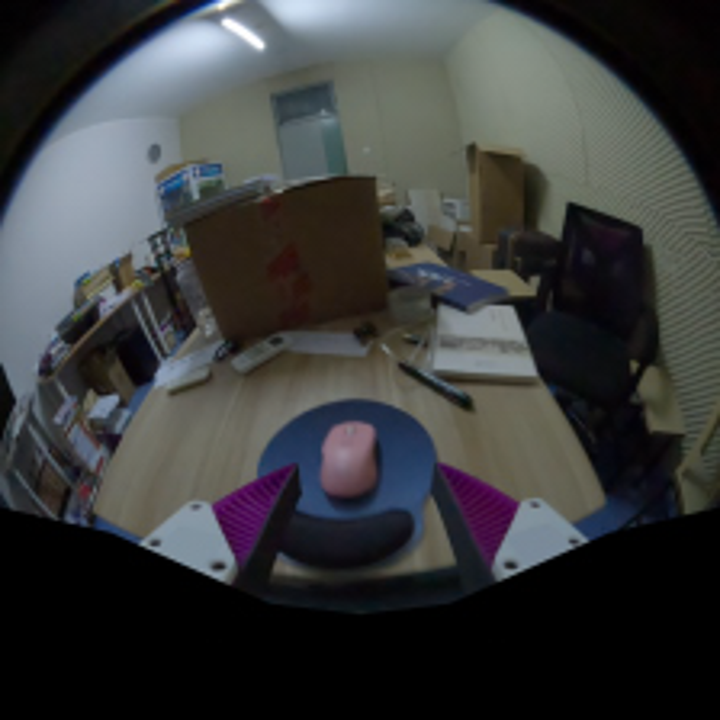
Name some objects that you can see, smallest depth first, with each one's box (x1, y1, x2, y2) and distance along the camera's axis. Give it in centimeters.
pink computer mouse: [321, 421, 376, 498], 30.5 cm
dark blue mouse pad: [257, 399, 437, 550], 33.0 cm
black pen: [399, 360, 472, 411], 43.5 cm
white book: [431, 305, 540, 382], 46.8 cm
brown cardboard box: [183, 177, 389, 341], 54.5 cm
white remote control: [231, 334, 289, 373], 55.0 cm
clear plastic container: [389, 286, 434, 325], 55.9 cm
white paper sheet: [283, 331, 370, 357], 59.0 cm
white paper sheet: [154, 344, 222, 386], 59.0 cm
clear plastic container: [177, 260, 215, 338], 61.3 cm
dark blue book: [386, 264, 508, 312], 62.4 cm
brown cardboard box: [466, 145, 524, 244], 153.1 cm
brown cardboard box: [466, 244, 498, 270], 199.1 cm
brown cardboard box: [428, 225, 456, 251], 251.1 cm

